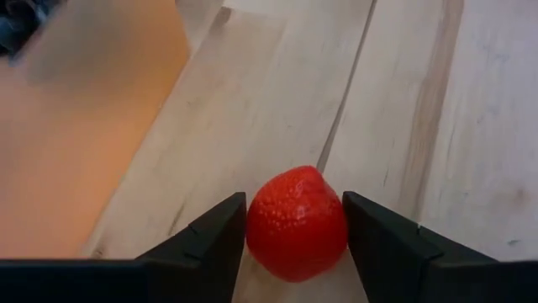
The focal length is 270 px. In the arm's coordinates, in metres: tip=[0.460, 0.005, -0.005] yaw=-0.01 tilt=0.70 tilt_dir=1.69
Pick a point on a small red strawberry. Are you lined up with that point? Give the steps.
Small red strawberry: at (296, 217)
Where the gripper would land if it went straight down: (296, 201)
Error right in the image ≈ 0.000 m
Error up in the image ≈ -0.008 m
Image right, in the arm's axes = (cos(yaw), sin(yaw)) = (cos(-0.01), sin(-0.01)) = (1.000, -0.010)
Image up, in the arm's axes = (-sin(yaw), cos(yaw)) = (0.010, 1.000)
Move = error right · image right + error up · image up = 0.000 · (1.000, -0.010) + (-0.008) · (0.010, 1.000) = (0.000, -0.008) m
New position = tip + move = (0.460, 0.005) + (0.000, -0.008) = (0.460, -0.003) m
Distance to move = √(0.000² + (-0.008)²) = 0.008 m
Lined up (within 0.02 m)? 0.008 < 0.02, so yes
